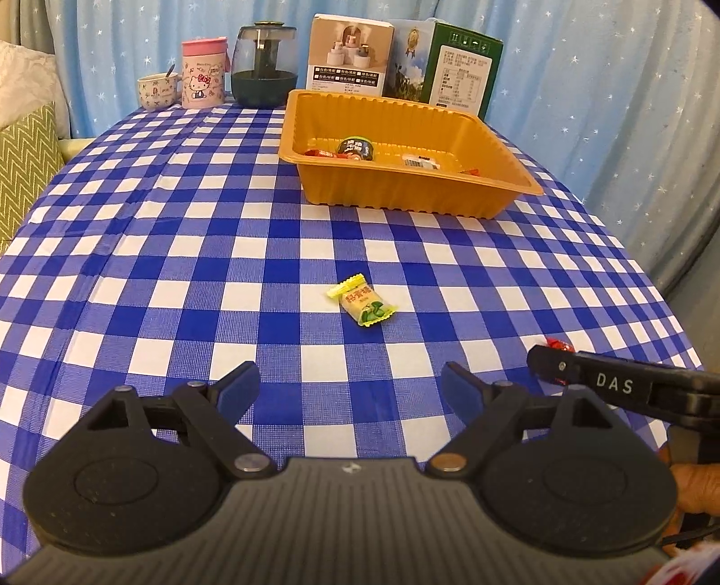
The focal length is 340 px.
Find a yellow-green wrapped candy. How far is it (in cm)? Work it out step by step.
Position in the image: (364, 300)
Edges: (349, 314), (373, 289)
Size in the image = √((373 − 349)² + (314 − 289)²) = 35 px
Real size ≈ 2.5 cm
Depth = focal length × real size ÷ size in the image = 340 × 2.5 ÷ 35 = 24.3 cm
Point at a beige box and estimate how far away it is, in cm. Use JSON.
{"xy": [349, 53], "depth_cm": 46.3}
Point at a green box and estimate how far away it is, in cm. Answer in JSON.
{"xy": [455, 73], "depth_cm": 42.8}
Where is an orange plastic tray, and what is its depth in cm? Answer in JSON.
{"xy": [418, 190], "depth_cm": 31.4}
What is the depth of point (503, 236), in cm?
34.1
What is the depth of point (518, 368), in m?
0.219
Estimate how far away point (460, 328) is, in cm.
24.0
